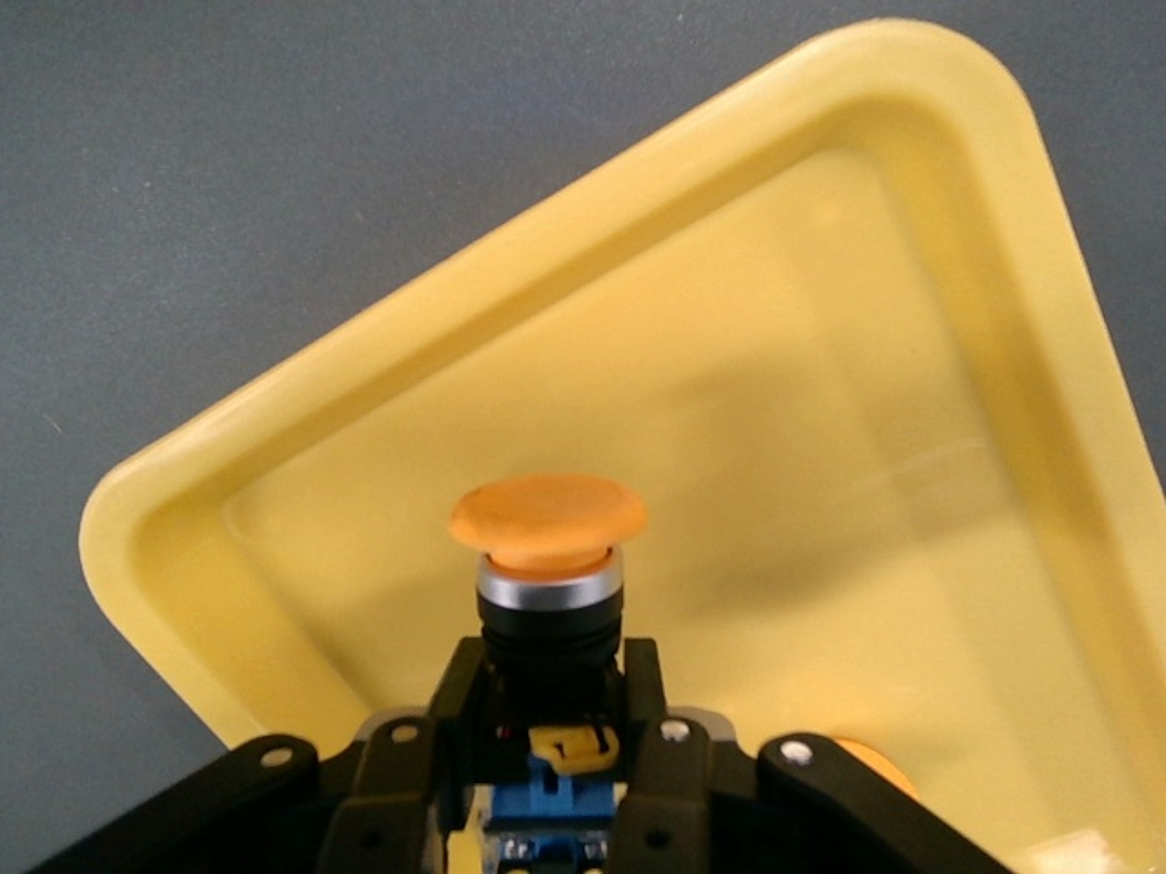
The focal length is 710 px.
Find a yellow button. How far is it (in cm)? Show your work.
Pixel: (545, 514)
Opposite edges: (449, 526), (645, 526)
Size in the image = 645 - 449 = 196 px
Actual size ~ 4.0 cm
Distance from the camera = focal length * actual size / size in the image = 710 * 4.0 / 196 = 14.5 cm
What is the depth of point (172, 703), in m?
0.250
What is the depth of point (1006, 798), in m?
0.245
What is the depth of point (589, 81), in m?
0.176
